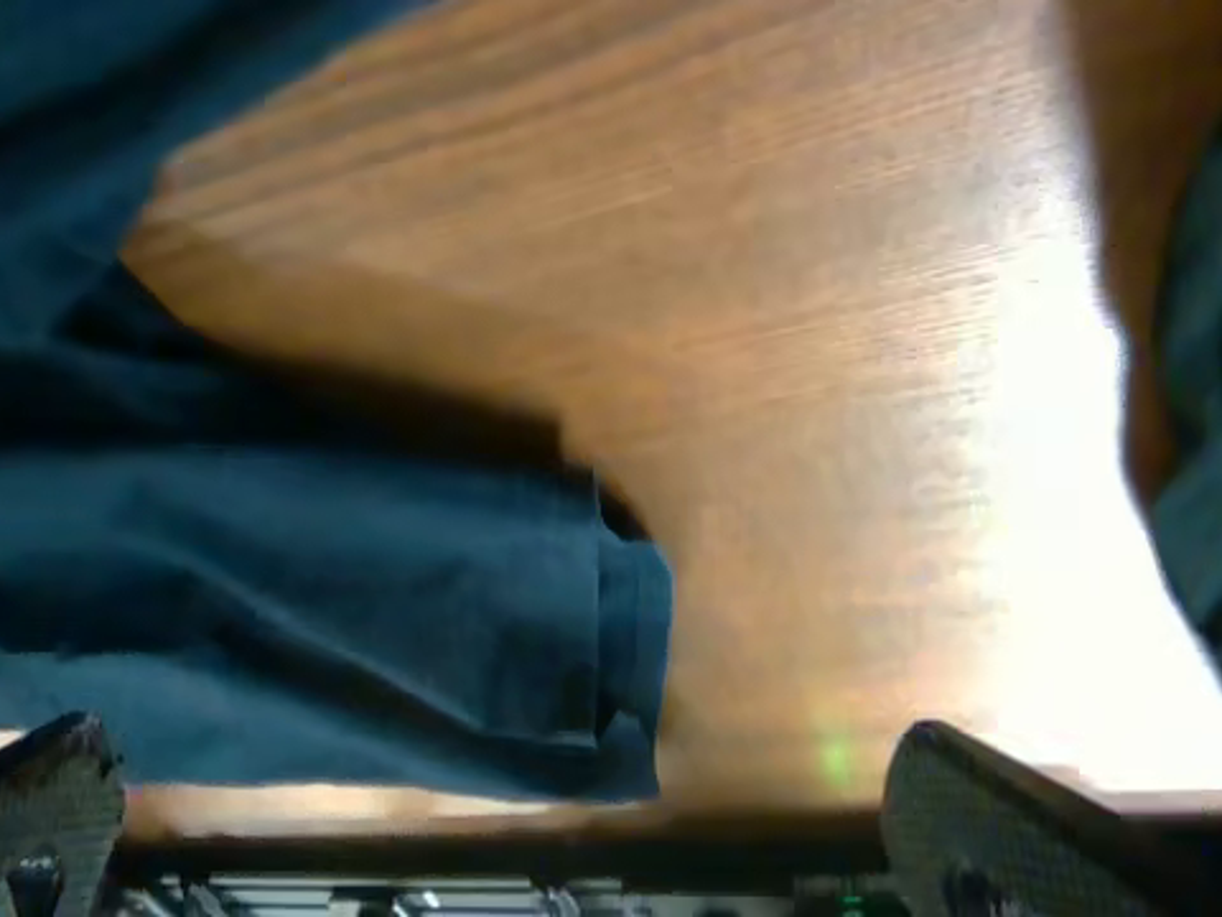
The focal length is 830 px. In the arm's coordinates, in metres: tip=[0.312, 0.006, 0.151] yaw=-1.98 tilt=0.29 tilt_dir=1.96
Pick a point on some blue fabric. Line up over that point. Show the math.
Blue fabric: pixel (42, 520)
Where the gripper would land: (627, 234)
Error right in the image ≈ -0.208 m
Error up in the image ≈ -0.121 m
Image right, in the arm's axes = (cos(yaw), sin(yaw)) = (cos(-1.98), sin(-1.98)) = (-0.398, -0.917)
Image up, in the arm's axes = (-sin(yaw), cos(yaw)) = (0.917, -0.398)
Move = error right × image right + error up × image up = -0.208 × (-0.398, -0.917) + (-0.121) × (0.917, -0.398) = (-0.028, 0.239) m
New position = tip + move = (0.312, 0.006) + (-0.028, 0.239) = (0.284, 0.245) m
Distance to move = √((-0.028)² + 0.239²) = 0.241 m
Lined up before moving (within 0.02 m)? 0.241 ≥ 0.02, so no
